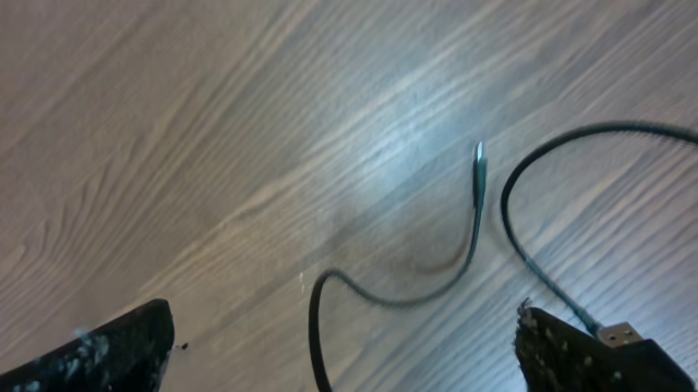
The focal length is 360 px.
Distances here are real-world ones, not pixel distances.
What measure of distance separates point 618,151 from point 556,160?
4.4cm

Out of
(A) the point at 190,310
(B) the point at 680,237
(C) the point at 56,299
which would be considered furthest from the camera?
(C) the point at 56,299

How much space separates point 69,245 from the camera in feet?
1.189

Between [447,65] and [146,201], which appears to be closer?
[447,65]

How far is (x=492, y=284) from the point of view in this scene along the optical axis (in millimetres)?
283

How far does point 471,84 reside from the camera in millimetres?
284

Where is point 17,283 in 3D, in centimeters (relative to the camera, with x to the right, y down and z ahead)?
(-35.6, 9.3, 37.6)

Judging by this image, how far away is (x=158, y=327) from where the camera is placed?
88 millimetres

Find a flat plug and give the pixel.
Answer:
(623,333)

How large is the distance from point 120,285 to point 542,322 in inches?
15.24

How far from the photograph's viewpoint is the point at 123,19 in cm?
34.6

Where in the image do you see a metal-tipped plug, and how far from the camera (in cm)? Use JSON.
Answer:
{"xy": [479, 163], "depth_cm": 28.4}

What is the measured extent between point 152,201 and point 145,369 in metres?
0.299

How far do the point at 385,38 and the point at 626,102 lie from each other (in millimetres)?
191

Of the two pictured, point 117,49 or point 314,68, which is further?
point 117,49

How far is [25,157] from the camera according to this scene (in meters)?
0.372

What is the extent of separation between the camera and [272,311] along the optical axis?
320 millimetres

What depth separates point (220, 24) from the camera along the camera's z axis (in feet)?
1.069

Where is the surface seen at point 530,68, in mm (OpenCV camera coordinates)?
(141, -101, 275)
